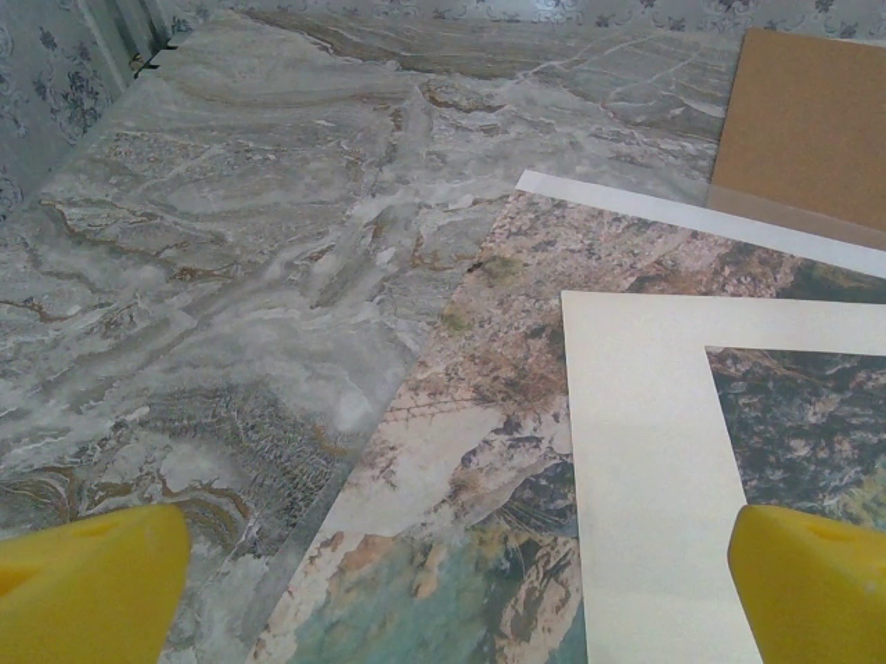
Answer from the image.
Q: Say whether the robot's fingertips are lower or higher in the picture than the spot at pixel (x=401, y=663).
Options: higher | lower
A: higher
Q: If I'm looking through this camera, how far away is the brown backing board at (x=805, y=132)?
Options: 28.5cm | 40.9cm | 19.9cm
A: 28.5cm
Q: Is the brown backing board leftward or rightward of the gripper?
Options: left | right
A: right
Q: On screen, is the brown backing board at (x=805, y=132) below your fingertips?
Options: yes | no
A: no
